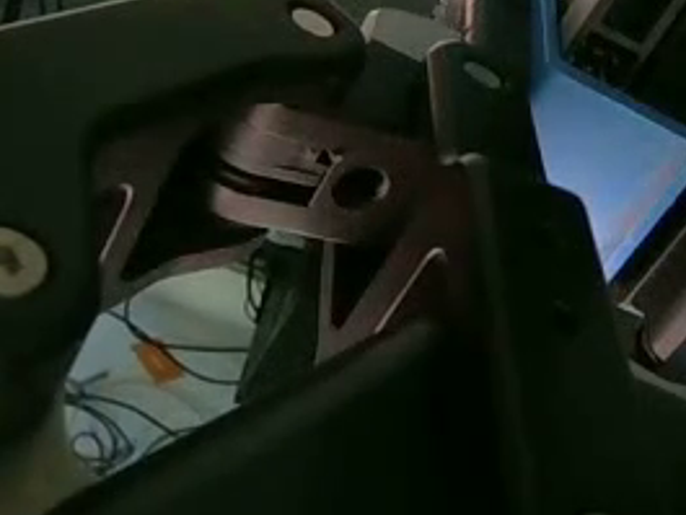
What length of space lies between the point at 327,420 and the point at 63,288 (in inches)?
0.82

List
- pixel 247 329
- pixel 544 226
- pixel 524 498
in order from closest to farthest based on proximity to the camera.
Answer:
pixel 524 498 < pixel 544 226 < pixel 247 329

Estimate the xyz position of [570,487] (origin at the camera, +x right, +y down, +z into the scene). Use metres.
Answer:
(0.016, 0.016, 0.072)

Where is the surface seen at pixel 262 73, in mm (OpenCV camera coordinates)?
(-8, -18, 104)

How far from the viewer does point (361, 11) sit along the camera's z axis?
4.501ft

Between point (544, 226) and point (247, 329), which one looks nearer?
point (544, 226)

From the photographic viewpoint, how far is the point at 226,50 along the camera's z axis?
103 mm

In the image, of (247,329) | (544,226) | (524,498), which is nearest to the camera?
(524,498)

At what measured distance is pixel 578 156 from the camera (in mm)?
134

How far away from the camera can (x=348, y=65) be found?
112 mm

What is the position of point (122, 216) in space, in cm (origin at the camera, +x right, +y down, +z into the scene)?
(-2.0, -0.4, 10.0)

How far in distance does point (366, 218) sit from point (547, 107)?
3.3cm

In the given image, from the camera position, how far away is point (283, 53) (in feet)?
0.347

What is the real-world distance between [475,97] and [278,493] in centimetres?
5.7

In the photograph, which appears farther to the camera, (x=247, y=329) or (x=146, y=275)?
(x=247, y=329)

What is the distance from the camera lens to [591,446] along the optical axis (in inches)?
2.99

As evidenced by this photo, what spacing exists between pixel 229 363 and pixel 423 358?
1.552m

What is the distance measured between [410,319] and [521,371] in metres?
0.021

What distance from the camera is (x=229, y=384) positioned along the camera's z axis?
1652 mm

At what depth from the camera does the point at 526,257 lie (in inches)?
3.53

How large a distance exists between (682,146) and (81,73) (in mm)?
77

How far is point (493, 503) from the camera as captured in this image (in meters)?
0.074
